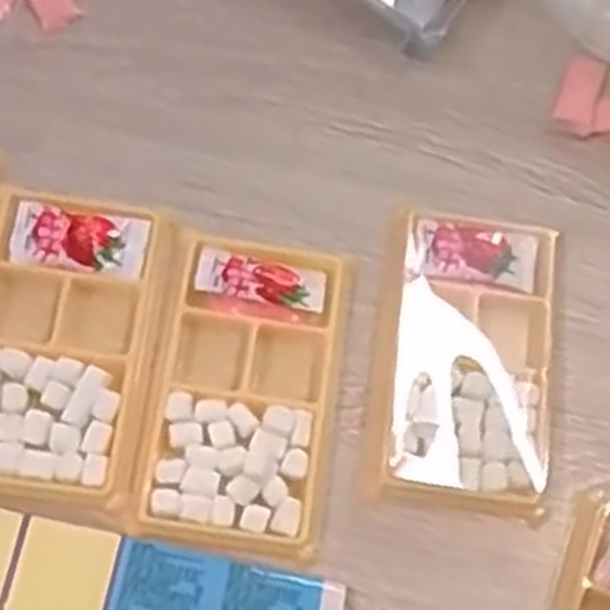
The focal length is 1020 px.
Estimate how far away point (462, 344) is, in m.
0.44
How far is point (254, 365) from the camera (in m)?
0.43
